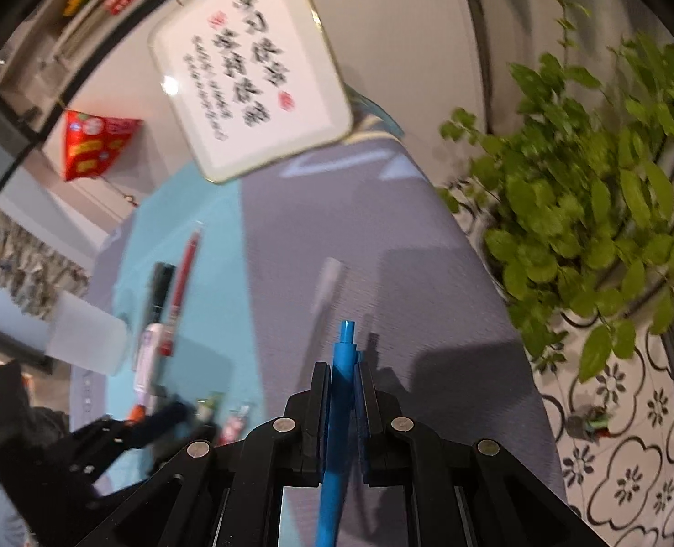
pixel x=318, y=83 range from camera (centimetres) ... 21.9
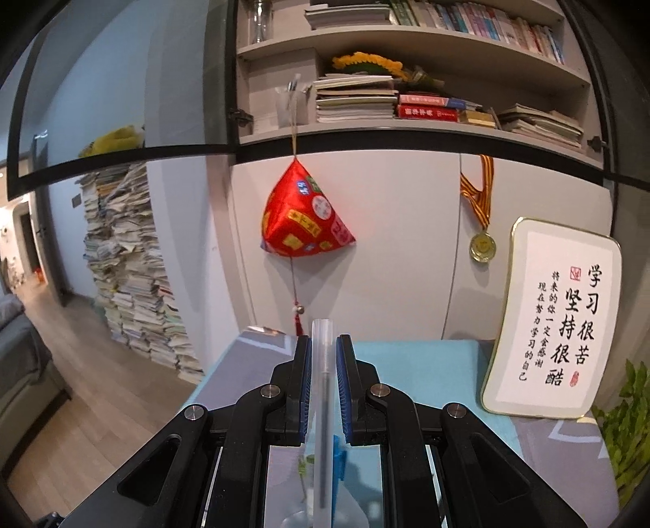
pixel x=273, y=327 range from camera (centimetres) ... 69.8
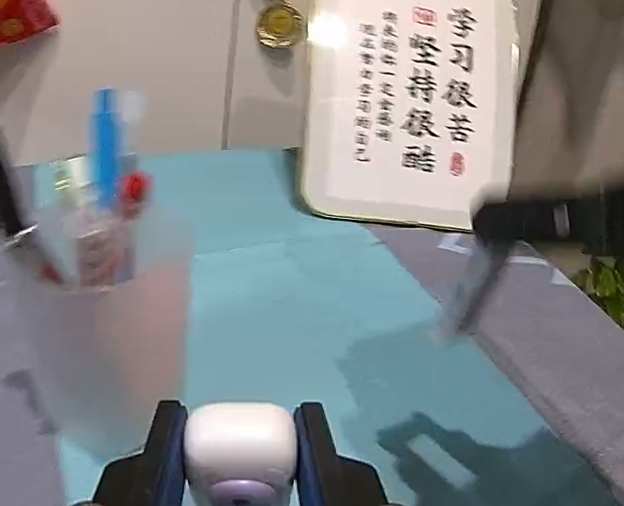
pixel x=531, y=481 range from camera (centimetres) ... 23.3
